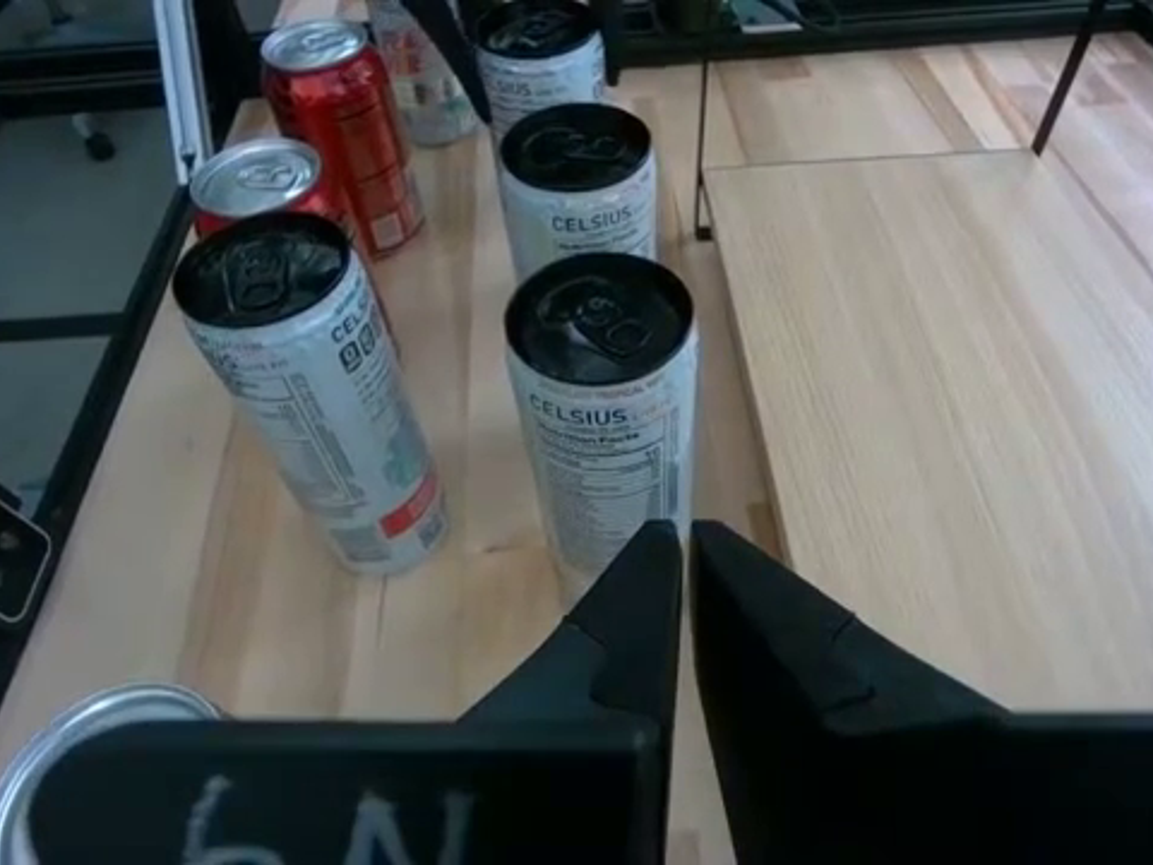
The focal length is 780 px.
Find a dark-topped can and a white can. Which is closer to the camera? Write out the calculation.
Dark-topped can: pixel (575, 152), depth ≈ 27.7 cm
White can: pixel (539, 39), depth ≈ 32.6 cm
Comparison: 27.7 < 32.6
Closer to the camera: dark-topped can
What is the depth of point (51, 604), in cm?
34.1
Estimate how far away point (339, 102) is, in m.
0.40
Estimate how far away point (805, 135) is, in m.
0.55
